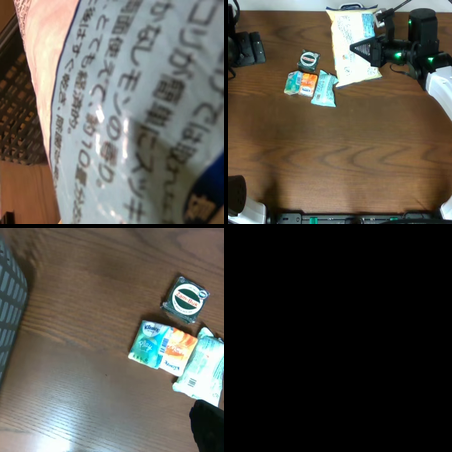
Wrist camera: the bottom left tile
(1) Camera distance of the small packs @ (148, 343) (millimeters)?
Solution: 343
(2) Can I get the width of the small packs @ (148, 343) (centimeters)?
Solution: 5.3
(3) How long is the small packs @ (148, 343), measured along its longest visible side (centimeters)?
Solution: 7.4
